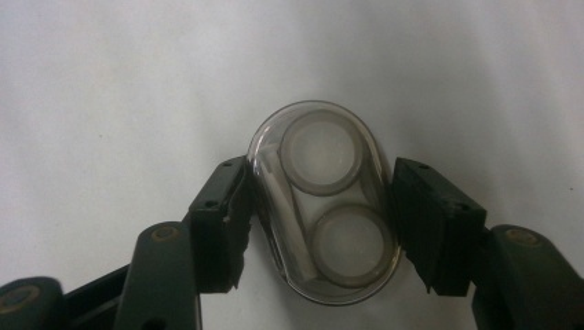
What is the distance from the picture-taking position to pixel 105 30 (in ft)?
0.35

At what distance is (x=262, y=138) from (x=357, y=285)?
0.05 m

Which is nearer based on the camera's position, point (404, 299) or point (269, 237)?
point (269, 237)

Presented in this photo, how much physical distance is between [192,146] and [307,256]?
57mm

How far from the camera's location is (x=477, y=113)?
0.352 feet

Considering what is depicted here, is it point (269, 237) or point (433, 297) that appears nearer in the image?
point (269, 237)

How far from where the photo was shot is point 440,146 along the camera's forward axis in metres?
0.11

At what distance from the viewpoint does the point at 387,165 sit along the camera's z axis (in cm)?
10.8

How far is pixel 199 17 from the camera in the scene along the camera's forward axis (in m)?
0.11

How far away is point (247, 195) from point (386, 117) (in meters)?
0.06

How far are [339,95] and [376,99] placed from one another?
0.01m

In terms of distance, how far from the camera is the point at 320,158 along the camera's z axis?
90 mm

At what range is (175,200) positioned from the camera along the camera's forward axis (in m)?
0.11

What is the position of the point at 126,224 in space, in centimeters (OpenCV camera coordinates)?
(-6.0, 2.2, 10.8)

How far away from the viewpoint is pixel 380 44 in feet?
0.35

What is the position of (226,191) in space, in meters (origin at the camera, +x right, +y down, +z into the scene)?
(-0.016, 0.007, 0.072)
